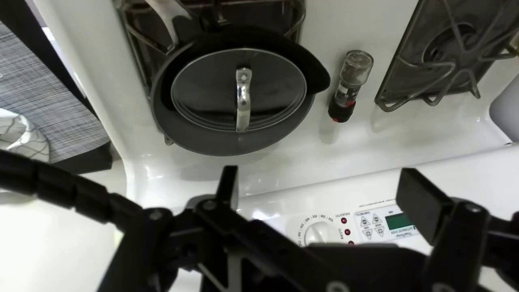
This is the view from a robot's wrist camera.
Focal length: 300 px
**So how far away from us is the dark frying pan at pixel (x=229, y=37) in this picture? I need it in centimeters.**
28.5 cm

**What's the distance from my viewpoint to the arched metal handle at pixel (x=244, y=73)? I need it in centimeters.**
32.3 cm

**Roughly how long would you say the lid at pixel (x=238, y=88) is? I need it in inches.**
6.5 in

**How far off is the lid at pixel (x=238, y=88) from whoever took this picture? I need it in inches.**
13.3 in

